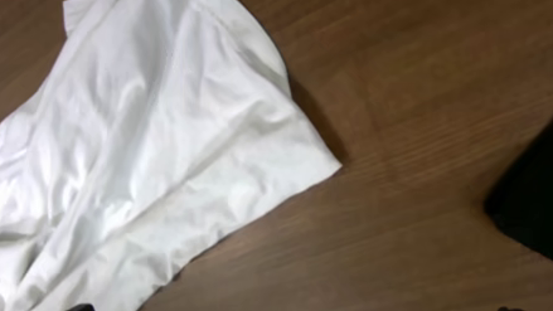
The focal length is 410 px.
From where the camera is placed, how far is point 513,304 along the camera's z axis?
0.884ft

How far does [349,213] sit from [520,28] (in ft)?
0.561

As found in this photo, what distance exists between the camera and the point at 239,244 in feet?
1.133

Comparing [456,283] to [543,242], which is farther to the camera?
[456,283]

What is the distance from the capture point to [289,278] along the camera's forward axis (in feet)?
1.086

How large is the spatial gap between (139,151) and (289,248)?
161 mm

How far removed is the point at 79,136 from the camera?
0.397m

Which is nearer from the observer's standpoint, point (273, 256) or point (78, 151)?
point (273, 256)

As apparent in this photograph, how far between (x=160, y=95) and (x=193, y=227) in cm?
11.7

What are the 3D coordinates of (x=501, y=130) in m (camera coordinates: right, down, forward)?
(0.152, -0.017, 0.265)

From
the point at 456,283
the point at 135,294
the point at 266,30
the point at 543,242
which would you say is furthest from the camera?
the point at 135,294

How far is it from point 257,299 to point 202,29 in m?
0.228

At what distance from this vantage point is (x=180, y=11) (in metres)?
0.345

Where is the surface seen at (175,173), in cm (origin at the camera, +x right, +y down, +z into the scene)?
(-8.7, 1.6, 36.3)

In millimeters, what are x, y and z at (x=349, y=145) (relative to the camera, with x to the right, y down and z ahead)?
(55, -7, 305)

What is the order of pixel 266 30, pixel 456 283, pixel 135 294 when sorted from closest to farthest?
pixel 456 283
pixel 266 30
pixel 135 294

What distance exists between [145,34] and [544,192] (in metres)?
0.328

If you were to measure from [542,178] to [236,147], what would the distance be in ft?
0.731

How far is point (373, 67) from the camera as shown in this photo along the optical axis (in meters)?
0.294

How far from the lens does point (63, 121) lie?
402mm

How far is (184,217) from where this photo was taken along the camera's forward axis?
0.361 m

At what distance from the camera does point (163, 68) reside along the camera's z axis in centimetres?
35.7

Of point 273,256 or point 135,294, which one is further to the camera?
point 135,294
